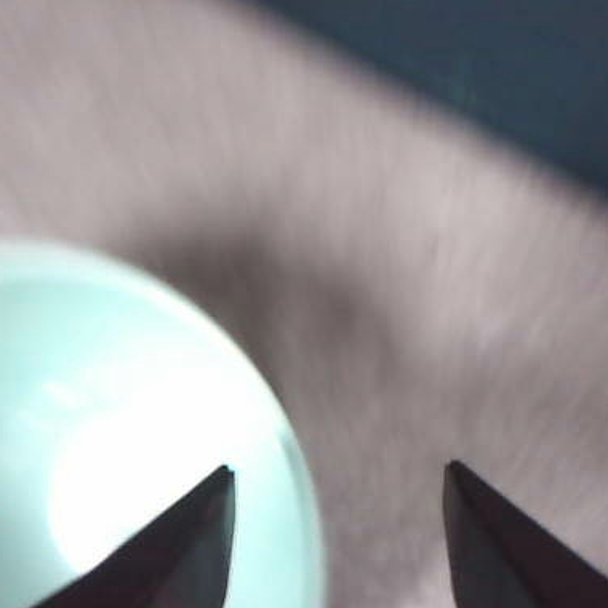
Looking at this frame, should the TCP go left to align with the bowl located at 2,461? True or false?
True

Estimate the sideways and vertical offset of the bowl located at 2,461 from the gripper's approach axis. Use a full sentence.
The alignment correction needed for the bowl located at 2,461 in the gripper's own frame is 9 cm to the left and 3 cm down.

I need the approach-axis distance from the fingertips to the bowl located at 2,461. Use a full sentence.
Only counting the approach direction, the bowl located at 2,461 is forward of the fingertip plane by 6 cm.

